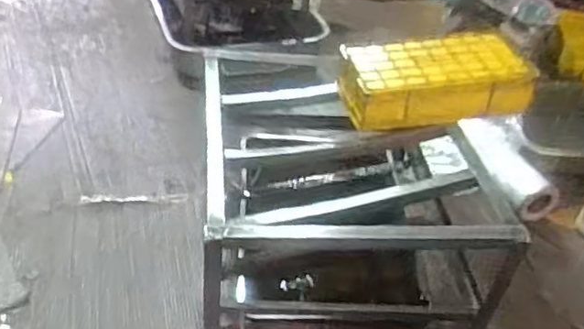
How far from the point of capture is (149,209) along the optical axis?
4.437 feet

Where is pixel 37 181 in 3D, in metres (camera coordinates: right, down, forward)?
(-0.611, 0.041, 1.377)

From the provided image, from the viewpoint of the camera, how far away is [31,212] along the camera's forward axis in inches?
50.95

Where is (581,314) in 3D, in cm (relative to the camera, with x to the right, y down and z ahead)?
(54.9, 29.2, 121.1)

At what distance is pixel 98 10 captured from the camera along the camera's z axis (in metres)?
2.159

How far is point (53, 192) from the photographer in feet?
4.428

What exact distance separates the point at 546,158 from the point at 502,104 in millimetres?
465

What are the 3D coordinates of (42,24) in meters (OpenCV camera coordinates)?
(-0.861, -0.480, 2.028)

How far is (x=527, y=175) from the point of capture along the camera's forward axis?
1450mm

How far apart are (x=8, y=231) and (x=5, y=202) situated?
109 millimetres

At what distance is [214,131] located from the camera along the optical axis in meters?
1.117

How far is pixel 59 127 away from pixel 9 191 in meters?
0.285

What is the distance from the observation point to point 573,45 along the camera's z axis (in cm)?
197.6

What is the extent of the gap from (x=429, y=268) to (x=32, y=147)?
3.329 feet

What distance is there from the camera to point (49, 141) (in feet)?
4.995

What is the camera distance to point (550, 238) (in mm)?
1429

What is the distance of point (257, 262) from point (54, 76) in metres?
1.017
